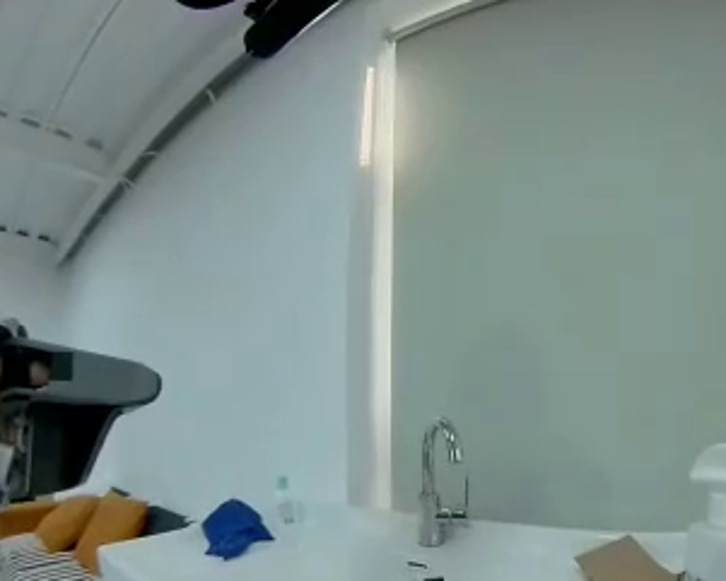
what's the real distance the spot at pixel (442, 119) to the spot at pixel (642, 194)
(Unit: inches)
26.8 inches
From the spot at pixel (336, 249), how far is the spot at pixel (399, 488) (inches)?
27.6 inches
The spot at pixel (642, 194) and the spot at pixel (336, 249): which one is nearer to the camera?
the spot at pixel (642, 194)
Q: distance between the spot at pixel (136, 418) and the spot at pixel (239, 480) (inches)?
37.4 inches
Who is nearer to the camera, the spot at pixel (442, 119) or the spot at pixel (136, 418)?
the spot at pixel (442, 119)
